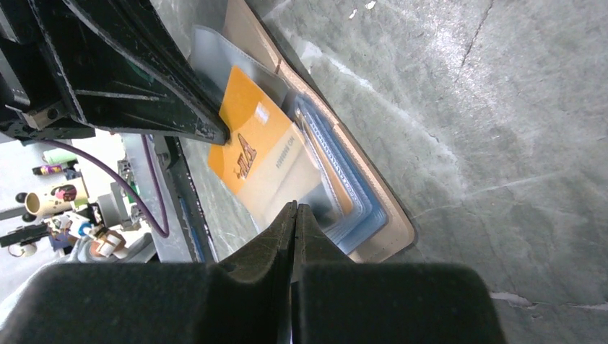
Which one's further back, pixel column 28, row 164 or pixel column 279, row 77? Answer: pixel column 28, row 164
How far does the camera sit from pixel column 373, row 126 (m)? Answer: 0.12
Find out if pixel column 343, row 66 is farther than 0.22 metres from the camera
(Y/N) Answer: N
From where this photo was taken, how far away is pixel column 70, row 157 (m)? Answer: 2.30
